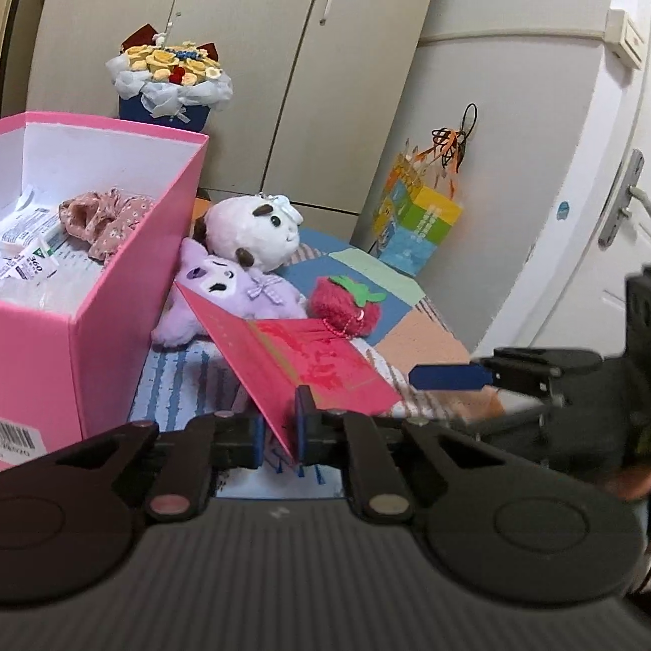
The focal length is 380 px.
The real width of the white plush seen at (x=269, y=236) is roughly 81 millimeters.
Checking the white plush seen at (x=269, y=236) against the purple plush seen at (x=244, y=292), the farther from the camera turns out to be the white plush.
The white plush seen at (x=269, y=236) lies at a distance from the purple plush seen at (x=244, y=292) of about 66 millimeters.
